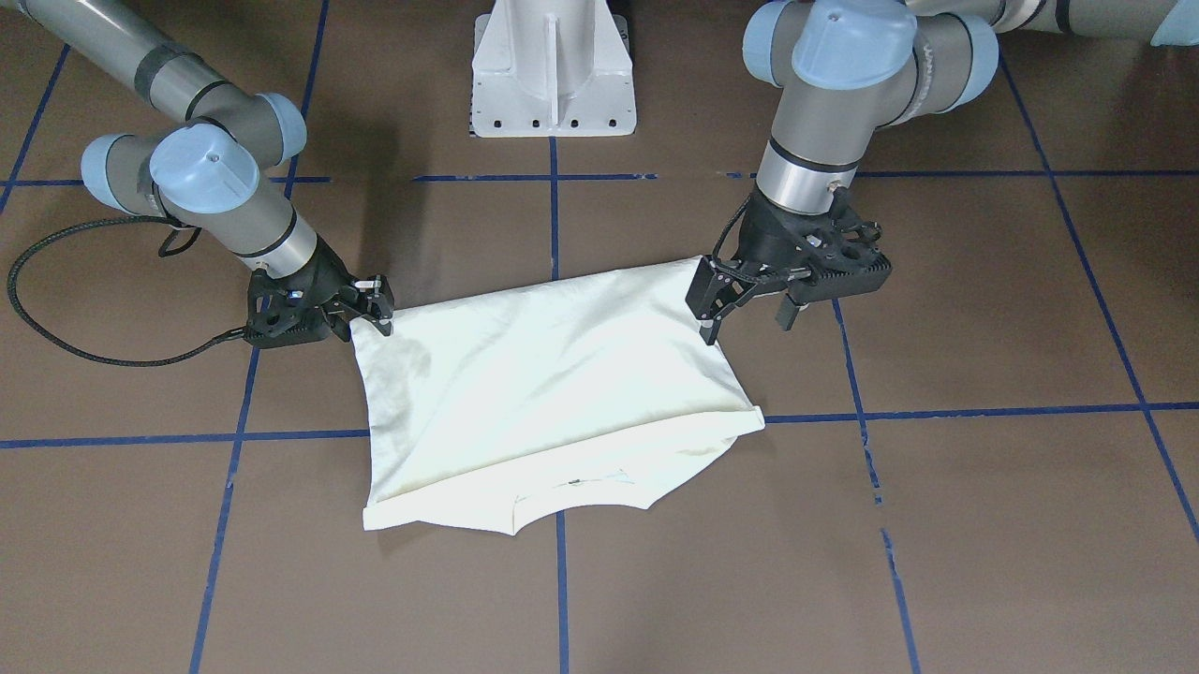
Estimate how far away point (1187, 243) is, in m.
1.011
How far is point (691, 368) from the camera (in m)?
0.848
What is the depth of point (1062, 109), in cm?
111.4
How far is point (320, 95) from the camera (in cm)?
104.5
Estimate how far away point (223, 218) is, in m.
0.590
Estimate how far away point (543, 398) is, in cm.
83.3
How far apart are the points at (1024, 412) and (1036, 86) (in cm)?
62.5
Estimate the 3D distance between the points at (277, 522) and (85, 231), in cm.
52.5
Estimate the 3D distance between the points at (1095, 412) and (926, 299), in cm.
26.1
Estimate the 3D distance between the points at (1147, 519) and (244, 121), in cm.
117.2
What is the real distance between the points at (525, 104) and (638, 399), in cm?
52.8
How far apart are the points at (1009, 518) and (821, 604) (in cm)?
27.4
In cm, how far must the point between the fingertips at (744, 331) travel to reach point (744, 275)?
9.8
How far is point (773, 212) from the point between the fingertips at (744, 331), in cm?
17.2
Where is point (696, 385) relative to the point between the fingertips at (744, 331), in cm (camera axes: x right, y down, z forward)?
-2.6, 6.7, 16.4
